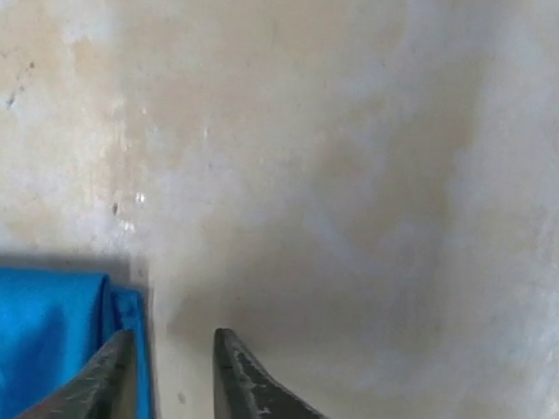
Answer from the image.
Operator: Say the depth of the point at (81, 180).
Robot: 15.3 centimetres
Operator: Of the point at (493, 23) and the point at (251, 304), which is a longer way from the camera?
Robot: the point at (251, 304)
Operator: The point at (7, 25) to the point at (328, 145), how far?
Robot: 9.0 centimetres
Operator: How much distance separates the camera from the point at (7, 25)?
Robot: 15.0 centimetres
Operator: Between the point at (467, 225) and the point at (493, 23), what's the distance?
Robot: 3.9 centimetres
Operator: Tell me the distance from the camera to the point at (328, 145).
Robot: 13.4 centimetres
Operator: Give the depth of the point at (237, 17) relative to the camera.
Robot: 13.4 centimetres
